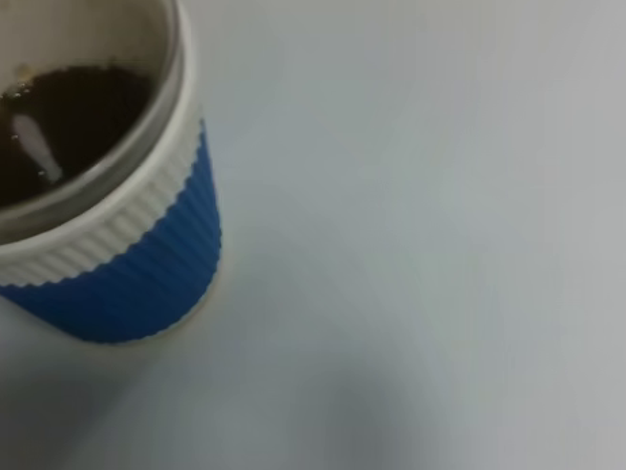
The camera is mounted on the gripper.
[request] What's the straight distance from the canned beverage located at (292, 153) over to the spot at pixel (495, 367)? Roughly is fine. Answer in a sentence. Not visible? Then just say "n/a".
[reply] n/a
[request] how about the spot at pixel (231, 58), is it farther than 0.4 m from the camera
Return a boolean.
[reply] false
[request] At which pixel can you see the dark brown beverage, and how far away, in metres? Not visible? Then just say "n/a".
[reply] (48, 130), 0.20 m
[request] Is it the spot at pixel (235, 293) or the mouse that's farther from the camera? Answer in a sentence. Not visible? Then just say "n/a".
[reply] n/a
